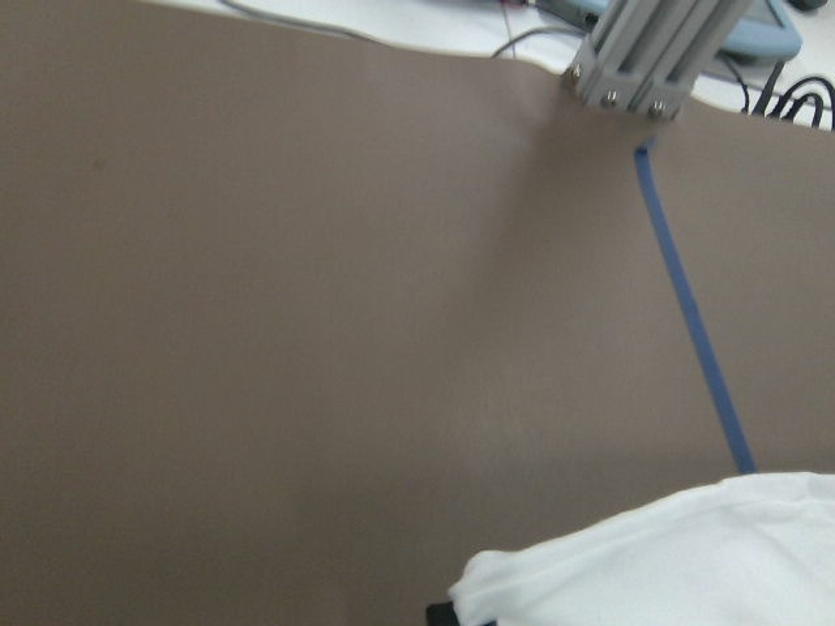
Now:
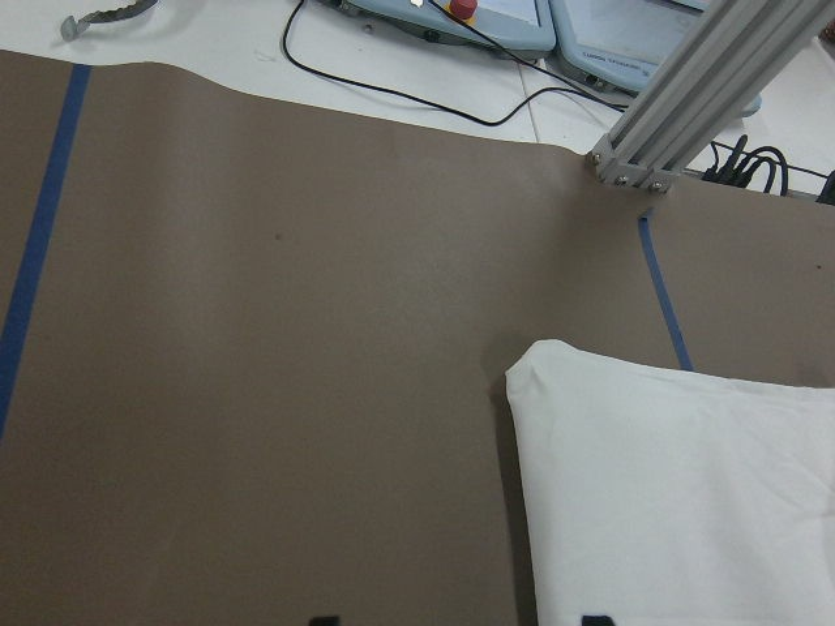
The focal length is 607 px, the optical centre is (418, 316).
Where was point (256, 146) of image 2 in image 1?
[93, 55]
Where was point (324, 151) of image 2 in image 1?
[192, 63]
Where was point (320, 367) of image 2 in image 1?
[129, 341]
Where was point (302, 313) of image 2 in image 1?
[115, 266]
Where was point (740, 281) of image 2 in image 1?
[780, 229]
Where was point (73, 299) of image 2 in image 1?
out of view
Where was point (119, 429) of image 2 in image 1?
out of view
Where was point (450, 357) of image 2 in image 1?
[342, 328]
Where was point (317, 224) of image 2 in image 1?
[164, 150]
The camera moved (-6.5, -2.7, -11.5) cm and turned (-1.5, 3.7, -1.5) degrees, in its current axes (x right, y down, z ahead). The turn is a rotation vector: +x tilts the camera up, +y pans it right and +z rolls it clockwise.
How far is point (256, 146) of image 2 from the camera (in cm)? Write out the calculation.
Match in image 1: (93, 55)
Lens distortion: small
With the camera's turn undone = (93, 55) rotated by (1.5, -3.7, 1.5) degrees = (44, 16)
Shift in x = 44 - 256 = -212 px
Pixels from centre = 44 - 418 = -374 px
Depth = (focal length * move right - pixels from centre * move ahead) / shift = (607 * (-6.5) - (-374) * (-11.5)) / (-212) = (-3945.5 - 4301) / (-212) = -8246.5 / (-212) = 38.9 cm
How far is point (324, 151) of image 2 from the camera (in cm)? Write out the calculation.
Match in image 1: (192, 63)
Lens distortion: small
With the camera's turn undone = (192, 63) rotated by (1.5, -3.7, 1.5) degrees = (150, 30)
Shift in x = 150 - 324 = -174 px
Pixels from centre = 150 - 418 = -268 px
Depth = (focal length * move right - pixels from centre * move ahead) / shift = (607 * (-6.5) - (-268) * (-11.5)) / (-174) = (-3945.5 - 3082) / (-174) = -7027.5 / (-174) = 40.4 cm
